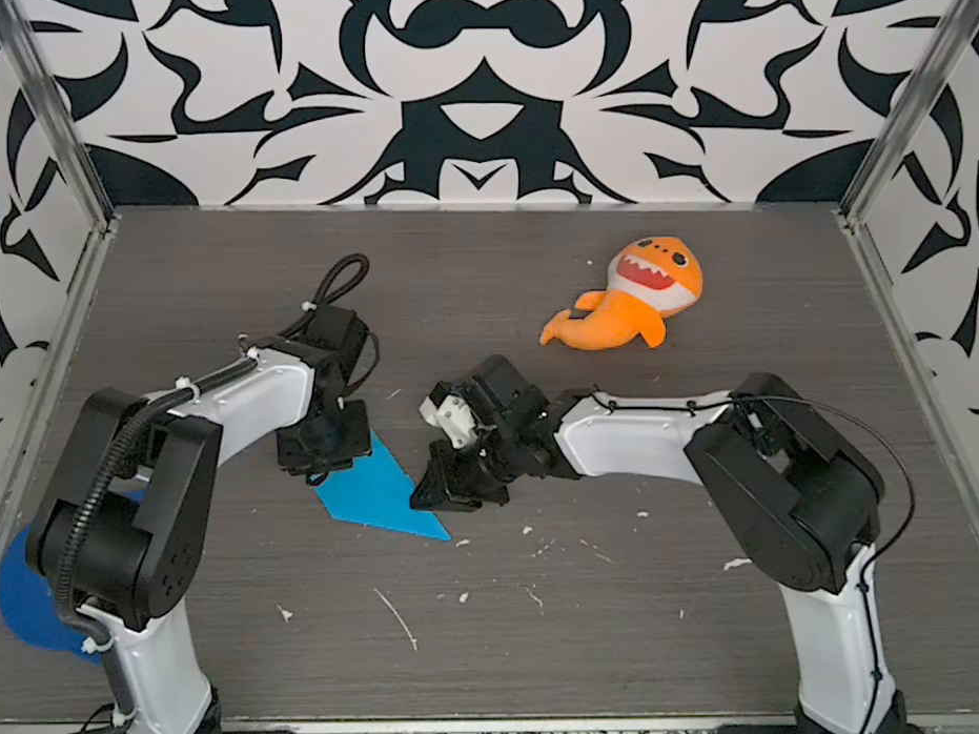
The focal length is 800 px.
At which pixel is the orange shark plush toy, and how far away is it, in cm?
(649, 279), 104.8 cm
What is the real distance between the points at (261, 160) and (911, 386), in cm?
97.8
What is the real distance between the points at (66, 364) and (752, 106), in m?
1.04
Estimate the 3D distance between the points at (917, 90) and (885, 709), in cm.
82.2
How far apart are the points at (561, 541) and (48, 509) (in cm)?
57.2
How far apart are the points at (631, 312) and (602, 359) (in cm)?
7.5
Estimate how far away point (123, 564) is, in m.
0.48
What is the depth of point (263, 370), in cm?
65.6
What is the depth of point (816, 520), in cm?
53.3
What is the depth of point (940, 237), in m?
1.09
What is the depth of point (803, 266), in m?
1.22
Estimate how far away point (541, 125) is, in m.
1.17
